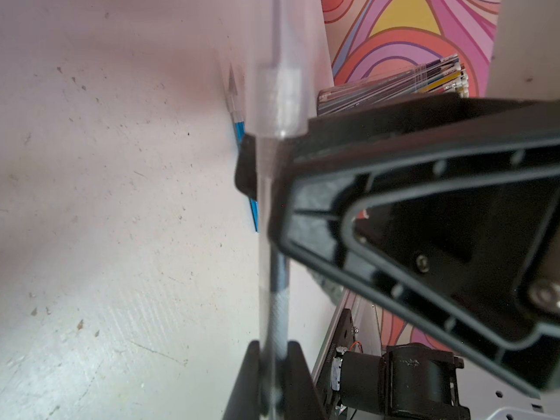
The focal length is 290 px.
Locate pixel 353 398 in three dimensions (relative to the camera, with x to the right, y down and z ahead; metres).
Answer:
(0.091, 0.218, 0.379)

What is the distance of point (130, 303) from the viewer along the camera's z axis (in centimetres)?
15.2

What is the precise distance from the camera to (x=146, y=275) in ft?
0.527

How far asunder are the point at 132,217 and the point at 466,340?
0.150m

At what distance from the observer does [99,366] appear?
137 mm

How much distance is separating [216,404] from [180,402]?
37 millimetres

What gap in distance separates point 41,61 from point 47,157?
0.039 metres

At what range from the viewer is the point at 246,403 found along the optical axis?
0.070 meters

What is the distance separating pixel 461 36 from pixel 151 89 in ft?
1.700

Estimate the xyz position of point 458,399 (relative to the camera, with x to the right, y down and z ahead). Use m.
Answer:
(0.186, 0.185, 0.322)

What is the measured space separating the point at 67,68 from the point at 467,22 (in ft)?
1.849

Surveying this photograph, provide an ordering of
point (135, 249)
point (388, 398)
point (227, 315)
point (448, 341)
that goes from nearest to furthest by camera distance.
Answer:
point (448, 341)
point (135, 249)
point (227, 315)
point (388, 398)

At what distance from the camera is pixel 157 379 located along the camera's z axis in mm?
165

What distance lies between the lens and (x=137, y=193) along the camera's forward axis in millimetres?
157

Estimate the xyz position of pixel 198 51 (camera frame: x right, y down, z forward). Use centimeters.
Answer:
(-6.0, -10.9, 20.6)

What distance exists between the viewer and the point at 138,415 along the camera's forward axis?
154 mm

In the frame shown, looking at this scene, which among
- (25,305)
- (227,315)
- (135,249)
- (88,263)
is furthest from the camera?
(227,315)

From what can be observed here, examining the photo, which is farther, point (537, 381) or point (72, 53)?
point (72, 53)

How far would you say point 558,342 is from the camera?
0.257 feet

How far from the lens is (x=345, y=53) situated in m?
0.547

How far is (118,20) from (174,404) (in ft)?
0.675

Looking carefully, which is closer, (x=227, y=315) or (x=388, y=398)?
(x=227, y=315)

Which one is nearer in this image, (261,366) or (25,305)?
(261,366)
